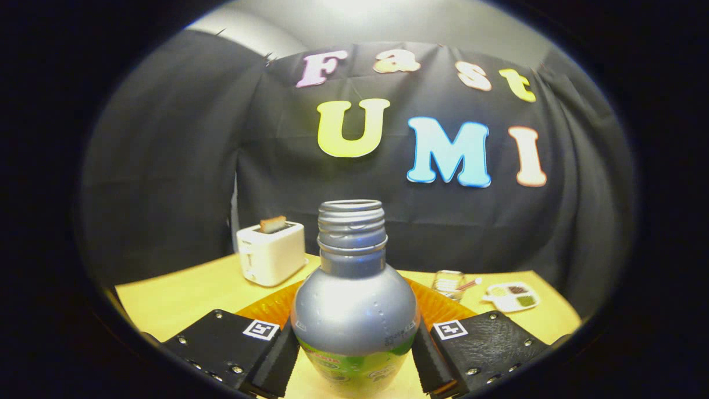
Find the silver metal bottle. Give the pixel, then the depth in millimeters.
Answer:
[355, 314], 62 millimeters

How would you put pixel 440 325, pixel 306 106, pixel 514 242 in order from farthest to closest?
pixel 306 106 > pixel 514 242 > pixel 440 325

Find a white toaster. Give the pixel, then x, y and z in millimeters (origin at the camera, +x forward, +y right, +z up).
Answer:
(271, 253), at (413, -201, -146)

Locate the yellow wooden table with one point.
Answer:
(178, 297)

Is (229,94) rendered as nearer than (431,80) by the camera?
No

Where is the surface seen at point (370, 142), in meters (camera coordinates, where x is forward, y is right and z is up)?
(0.697, 0.059, 0.247)

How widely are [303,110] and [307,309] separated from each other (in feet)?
3.065

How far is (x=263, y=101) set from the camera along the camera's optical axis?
2.910ft

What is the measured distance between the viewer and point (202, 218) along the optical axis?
0.781 m

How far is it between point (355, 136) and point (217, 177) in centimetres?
79.3

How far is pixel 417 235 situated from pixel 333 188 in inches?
14.83

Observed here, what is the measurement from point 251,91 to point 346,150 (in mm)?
915

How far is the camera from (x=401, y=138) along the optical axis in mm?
666

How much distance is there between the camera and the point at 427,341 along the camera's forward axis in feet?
0.186

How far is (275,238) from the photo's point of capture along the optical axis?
43.1 cm

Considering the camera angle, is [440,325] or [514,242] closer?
[440,325]

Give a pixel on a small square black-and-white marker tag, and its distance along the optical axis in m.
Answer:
[260,329], 0.060 m

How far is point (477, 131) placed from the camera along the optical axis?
58.1 centimetres

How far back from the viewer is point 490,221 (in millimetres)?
563

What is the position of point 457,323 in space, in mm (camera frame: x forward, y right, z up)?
(62, 49, -67)

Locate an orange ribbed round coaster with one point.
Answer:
(269, 309)

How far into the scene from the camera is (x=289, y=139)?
810mm

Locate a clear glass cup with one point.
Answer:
[448,282]
